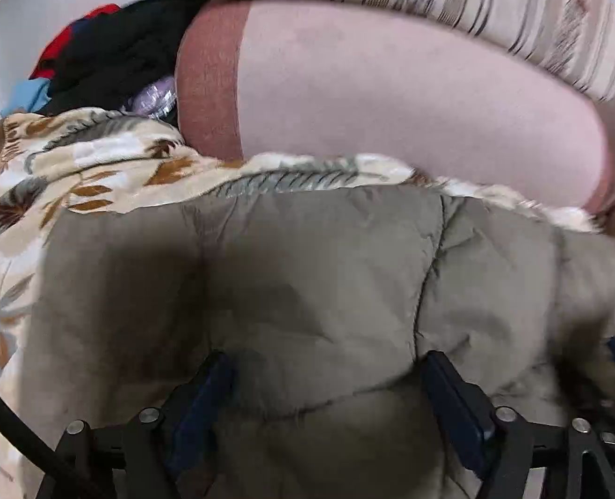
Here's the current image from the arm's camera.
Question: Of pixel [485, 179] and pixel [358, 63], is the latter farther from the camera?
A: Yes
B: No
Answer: B: No

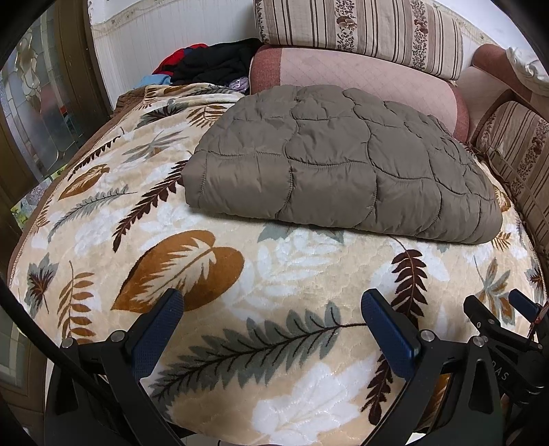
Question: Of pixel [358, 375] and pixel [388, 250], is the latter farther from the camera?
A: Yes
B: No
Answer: A: Yes

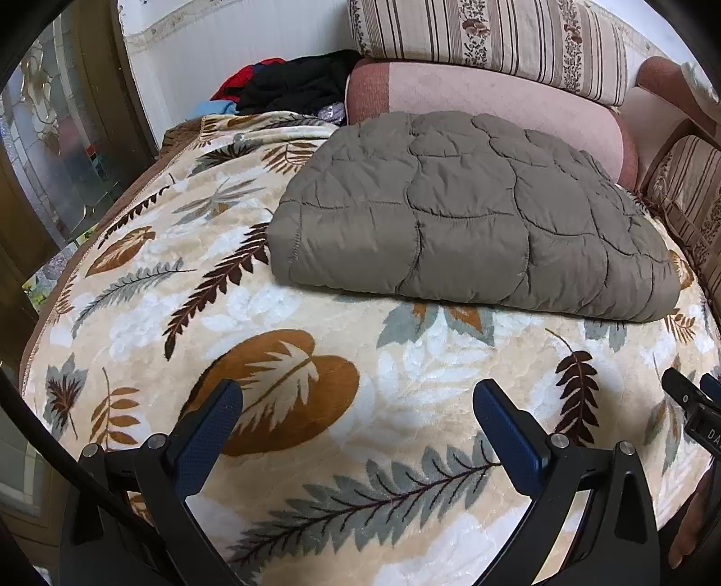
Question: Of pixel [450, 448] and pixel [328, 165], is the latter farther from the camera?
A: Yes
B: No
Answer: A: Yes

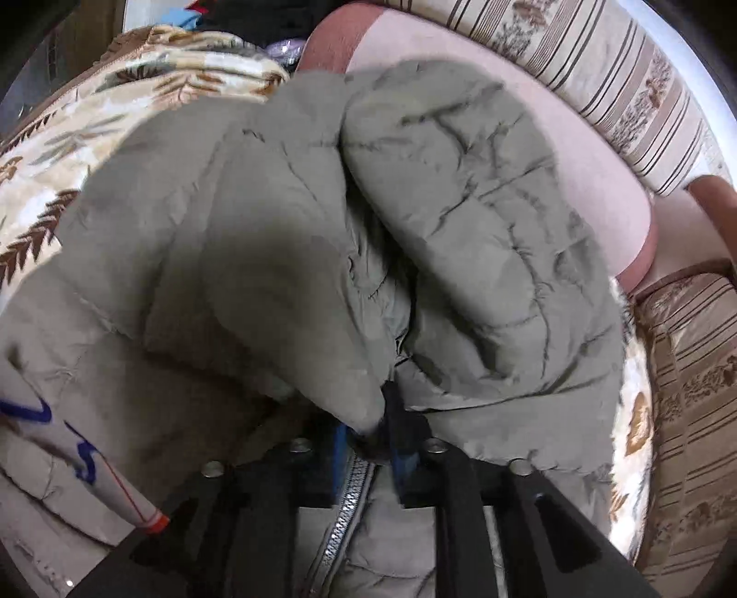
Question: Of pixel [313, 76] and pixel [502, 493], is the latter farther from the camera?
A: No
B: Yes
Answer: A: No

